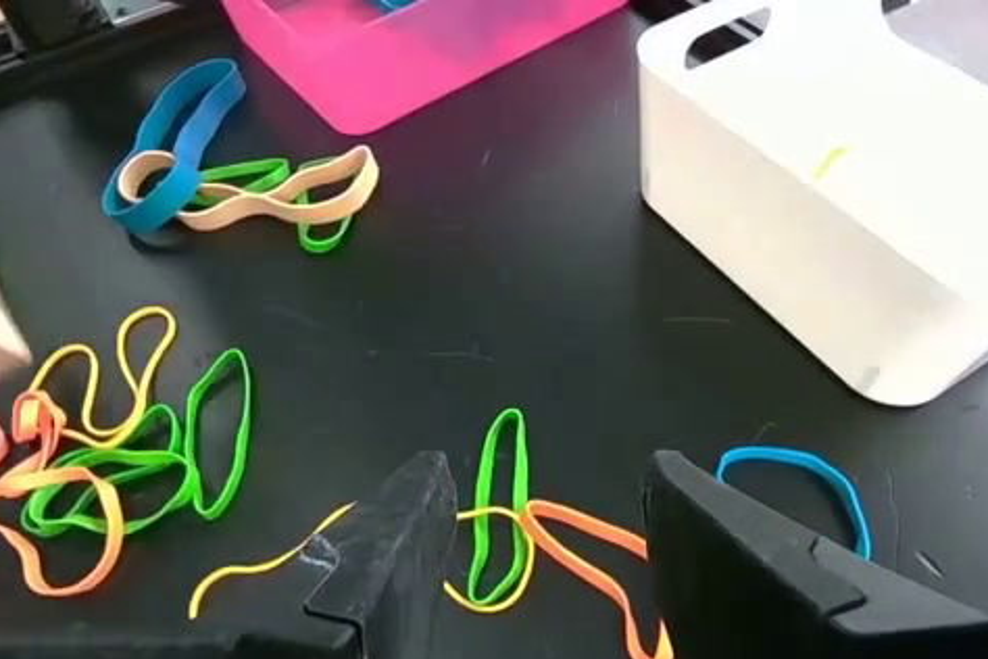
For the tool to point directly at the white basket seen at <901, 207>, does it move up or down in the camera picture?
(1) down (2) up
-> 2
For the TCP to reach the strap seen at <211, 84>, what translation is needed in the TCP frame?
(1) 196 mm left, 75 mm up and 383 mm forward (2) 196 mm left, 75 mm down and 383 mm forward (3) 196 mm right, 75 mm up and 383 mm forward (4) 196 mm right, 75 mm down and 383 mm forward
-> 1
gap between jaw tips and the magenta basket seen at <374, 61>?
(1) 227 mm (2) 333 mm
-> 2
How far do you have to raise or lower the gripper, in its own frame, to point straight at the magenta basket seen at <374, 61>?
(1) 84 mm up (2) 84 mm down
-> 1
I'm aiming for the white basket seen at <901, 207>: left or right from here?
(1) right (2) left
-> 1
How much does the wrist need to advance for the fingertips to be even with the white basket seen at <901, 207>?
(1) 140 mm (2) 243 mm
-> 2
